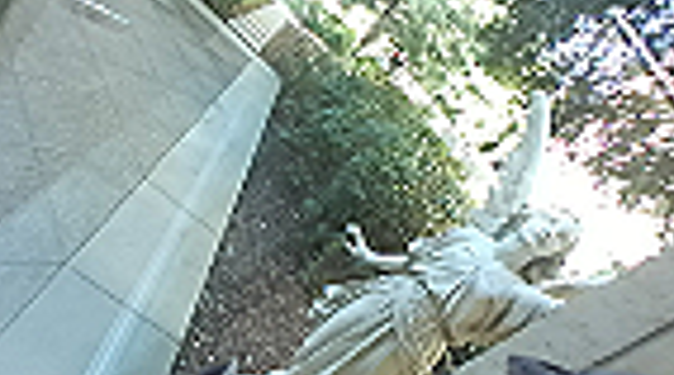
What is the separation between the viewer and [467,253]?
3.547 ft

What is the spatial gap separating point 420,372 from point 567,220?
51.6 centimetres

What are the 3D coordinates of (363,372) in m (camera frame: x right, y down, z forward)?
(0.061, 0.448, 1.051)

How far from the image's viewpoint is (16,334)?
121.7cm

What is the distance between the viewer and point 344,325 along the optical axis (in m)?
1.100

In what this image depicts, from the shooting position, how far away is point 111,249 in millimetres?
1675

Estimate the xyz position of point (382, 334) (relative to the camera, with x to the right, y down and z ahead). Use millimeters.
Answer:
(107, 356, 1053)

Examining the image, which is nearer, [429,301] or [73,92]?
[429,301]

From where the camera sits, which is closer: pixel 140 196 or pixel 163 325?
pixel 163 325

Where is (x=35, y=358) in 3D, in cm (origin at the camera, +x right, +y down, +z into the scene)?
(-87.6, 49.8, 121.4)

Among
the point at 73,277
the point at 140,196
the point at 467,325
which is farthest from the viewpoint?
the point at 140,196

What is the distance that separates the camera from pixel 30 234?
1.430 meters

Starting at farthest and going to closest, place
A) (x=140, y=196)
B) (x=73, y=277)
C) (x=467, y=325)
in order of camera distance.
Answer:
1. (x=140, y=196)
2. (x=73, y=277)
3. (x=467, y=325)

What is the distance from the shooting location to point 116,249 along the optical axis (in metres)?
1.695

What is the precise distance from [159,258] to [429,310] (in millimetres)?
1259

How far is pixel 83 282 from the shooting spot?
1.500 metres

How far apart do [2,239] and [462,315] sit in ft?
4.648

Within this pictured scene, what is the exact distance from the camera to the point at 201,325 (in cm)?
170.3

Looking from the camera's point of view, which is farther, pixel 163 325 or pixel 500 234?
pixel 163 325

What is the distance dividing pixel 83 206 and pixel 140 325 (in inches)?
21.31

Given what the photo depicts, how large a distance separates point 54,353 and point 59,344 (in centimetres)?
3.4

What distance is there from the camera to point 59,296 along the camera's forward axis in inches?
54.91

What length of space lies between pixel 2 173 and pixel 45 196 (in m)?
0.159
